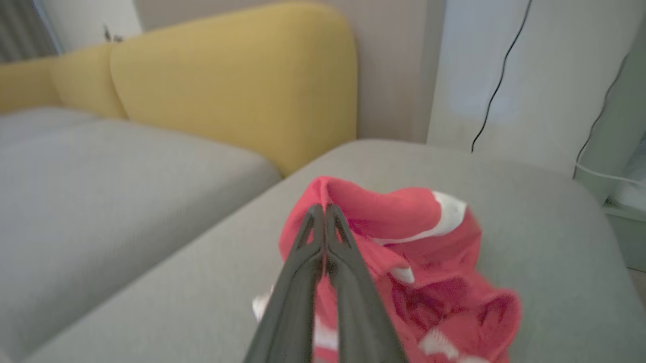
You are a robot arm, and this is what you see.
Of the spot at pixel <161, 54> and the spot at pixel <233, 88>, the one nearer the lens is the spot at pixel <233, 88>.
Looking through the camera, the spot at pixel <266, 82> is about 619 mm away.
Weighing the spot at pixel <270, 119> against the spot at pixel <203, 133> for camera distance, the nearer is the spot at pixel <270, 119>.
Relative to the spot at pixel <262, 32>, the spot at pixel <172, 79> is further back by 261 mm.
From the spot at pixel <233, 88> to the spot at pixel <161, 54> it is 376 mm.
